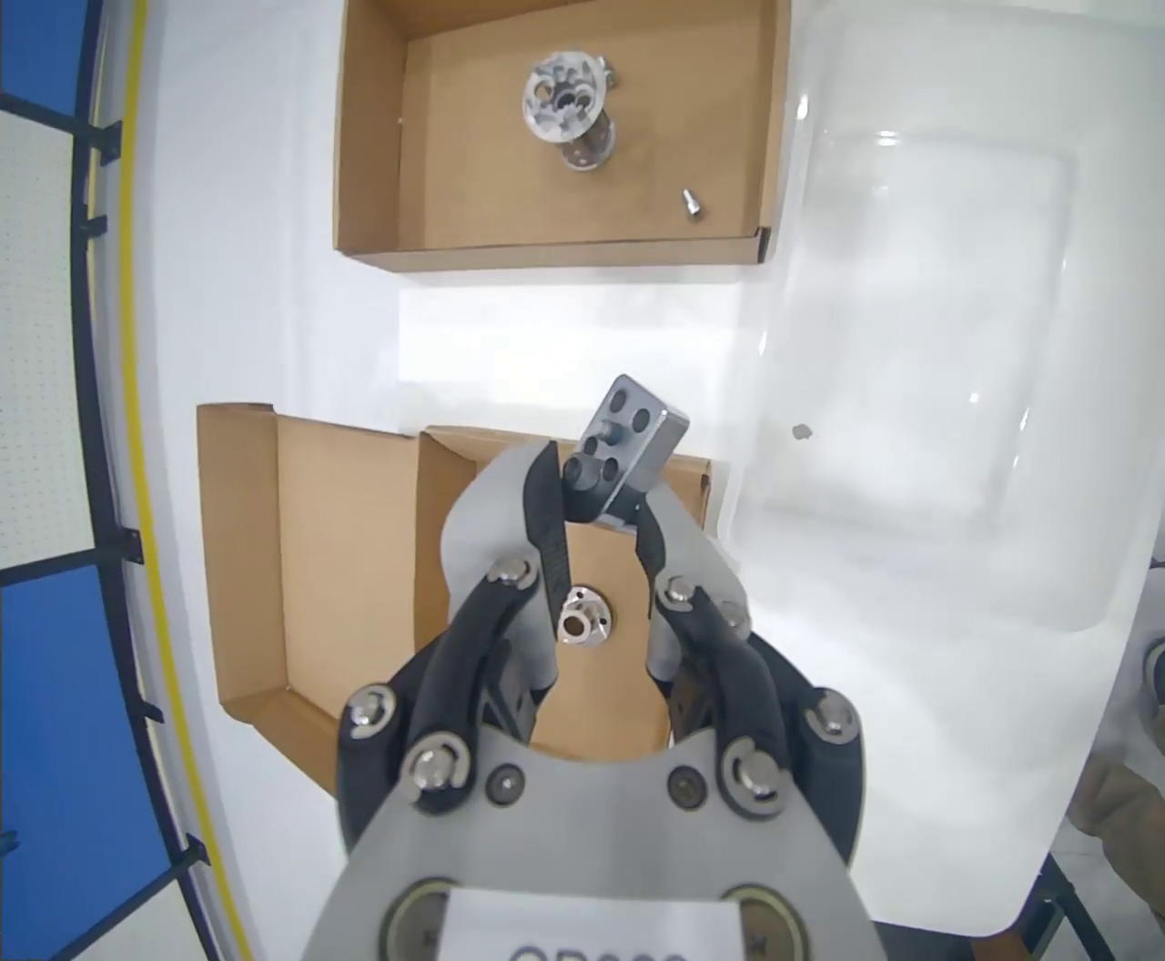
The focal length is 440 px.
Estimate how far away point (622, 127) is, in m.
0.31
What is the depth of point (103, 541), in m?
1.35
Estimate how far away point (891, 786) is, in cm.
32.2
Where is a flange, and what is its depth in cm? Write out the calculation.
Location: (580, 627)
Opposite edges: (582, 645), (592, 588)
Apparent size = sqrt((592 - 582)^2 + (645 - 588)^2) = 58 px
True size ≈ 5.1 cm
Depth = focal length * true size / apparent size = 440 * 5.1 / 58 = 38.7 cm
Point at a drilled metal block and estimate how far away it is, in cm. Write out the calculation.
Location: (623, 449)
Opposite edges: (585, 523), (653, 395)
Apparent size = sqrt((653 - 585)^2 + (523 - 395)^2) = 145 px
True size ≈ 4.2 cm
Depth = focal length * true size / apparent size = 440 * 4.2 / 145 = 12.7 cm
